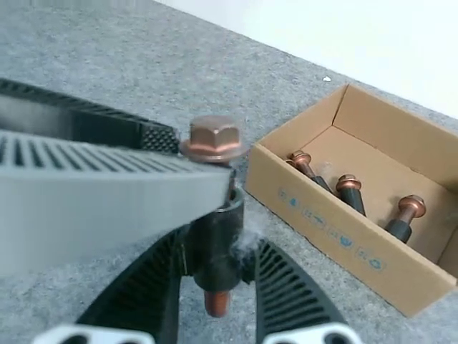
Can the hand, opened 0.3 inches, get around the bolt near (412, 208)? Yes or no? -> no
